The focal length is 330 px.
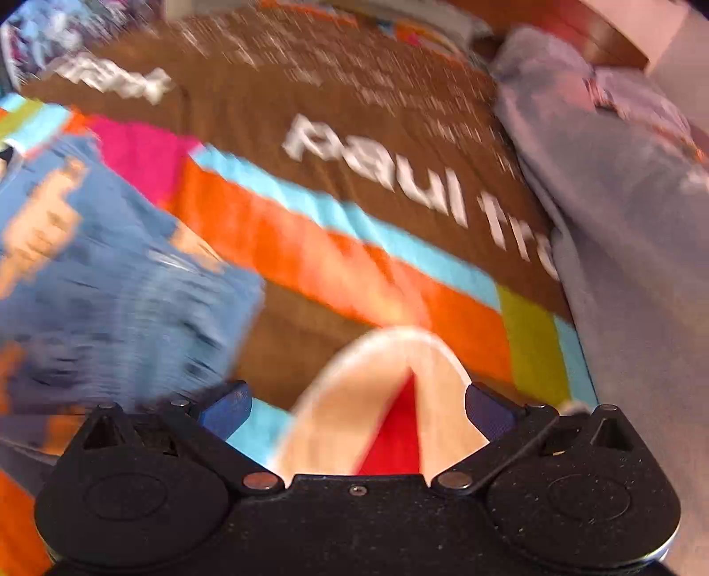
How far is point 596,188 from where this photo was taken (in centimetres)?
29.7

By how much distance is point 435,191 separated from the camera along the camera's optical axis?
292 millimetres

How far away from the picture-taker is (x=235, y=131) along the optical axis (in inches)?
10.05

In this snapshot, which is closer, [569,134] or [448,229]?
[448,229]

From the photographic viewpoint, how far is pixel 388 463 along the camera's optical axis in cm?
15.4

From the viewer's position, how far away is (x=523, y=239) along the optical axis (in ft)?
0.984

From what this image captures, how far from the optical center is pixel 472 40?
3.132ft

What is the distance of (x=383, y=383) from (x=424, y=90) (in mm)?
507

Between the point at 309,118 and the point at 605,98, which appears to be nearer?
the point at 309,118

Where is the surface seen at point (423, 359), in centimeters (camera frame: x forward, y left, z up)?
(19.2, -3.9, -3.2)

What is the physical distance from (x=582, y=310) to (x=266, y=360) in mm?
273

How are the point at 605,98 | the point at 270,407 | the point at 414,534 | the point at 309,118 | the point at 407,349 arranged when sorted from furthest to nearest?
the point at 605,98
the point at 309,118
the point at 407,349
the point at 270,407
the point at 414,534

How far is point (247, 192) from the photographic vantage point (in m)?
0.220

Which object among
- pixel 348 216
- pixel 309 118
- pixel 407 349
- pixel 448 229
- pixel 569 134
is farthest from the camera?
pixel 569 134

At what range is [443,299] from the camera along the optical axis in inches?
8.79

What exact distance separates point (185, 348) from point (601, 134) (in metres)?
0.556

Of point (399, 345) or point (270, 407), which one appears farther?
point (399, 345)

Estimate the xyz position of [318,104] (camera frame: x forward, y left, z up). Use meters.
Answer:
(0.326, 0.045, 0.229)

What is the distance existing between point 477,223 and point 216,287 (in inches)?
9.14

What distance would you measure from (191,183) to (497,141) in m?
0.435

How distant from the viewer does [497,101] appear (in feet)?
1.701

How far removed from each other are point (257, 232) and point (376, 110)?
261mm

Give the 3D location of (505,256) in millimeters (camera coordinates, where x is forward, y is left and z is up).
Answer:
(274, -132, 44)
